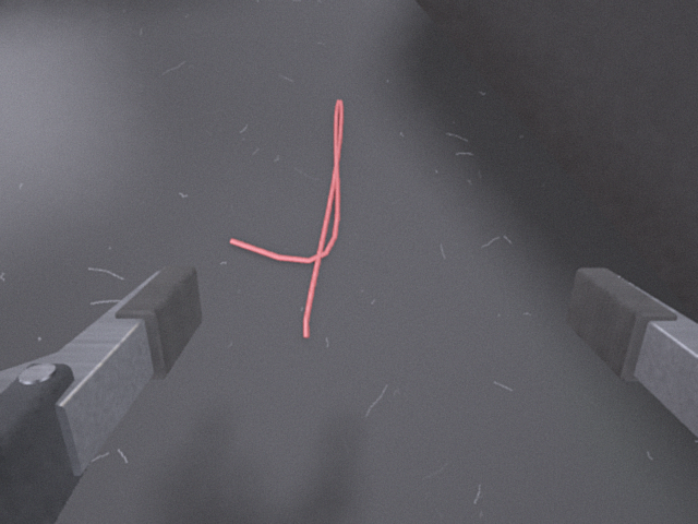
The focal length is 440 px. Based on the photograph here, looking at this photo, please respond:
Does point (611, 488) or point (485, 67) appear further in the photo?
point (485, 67)

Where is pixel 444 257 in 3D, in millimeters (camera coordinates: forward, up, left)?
(285, 3, -62)

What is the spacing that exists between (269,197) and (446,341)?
14.0cm

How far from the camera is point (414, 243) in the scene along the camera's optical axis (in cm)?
28.4

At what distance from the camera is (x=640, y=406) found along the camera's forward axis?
0.881ft

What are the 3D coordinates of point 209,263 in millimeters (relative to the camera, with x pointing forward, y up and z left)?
(246, -1, 78)

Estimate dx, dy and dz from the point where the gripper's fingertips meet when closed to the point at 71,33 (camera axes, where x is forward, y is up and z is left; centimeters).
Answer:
(18.2, 16.4, 19.8)

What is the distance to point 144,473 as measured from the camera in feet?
0.64

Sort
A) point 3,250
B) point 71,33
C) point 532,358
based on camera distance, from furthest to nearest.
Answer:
point 71,33, point 532,358, point 3,250

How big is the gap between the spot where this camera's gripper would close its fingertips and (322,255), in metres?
0.15

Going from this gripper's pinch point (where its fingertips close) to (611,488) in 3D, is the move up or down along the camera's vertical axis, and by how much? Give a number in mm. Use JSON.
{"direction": "down", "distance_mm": 116}

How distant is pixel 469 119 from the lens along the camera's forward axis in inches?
13.79

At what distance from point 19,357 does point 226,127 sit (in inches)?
6.92

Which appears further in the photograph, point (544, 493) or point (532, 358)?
point (532, 358)

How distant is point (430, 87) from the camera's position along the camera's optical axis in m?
0.36

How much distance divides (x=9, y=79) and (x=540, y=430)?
38.0cm

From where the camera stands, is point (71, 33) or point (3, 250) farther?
point (71, 33)

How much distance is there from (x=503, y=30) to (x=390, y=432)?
68.4 centimetres

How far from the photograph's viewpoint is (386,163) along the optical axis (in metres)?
0.31

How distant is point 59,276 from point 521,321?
26.5 centimetres

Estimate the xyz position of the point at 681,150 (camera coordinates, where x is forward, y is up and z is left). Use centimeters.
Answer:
(55.3, 14.1, -42.0)

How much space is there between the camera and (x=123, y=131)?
27.1 cm

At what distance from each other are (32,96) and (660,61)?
0.65 meters

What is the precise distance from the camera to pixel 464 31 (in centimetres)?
74.9

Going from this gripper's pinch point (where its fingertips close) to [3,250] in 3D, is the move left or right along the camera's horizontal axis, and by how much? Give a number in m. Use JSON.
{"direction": "left", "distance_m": 0.186}

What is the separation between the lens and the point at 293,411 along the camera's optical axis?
0.22 m

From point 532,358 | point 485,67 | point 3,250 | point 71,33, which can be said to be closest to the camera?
point 3,250
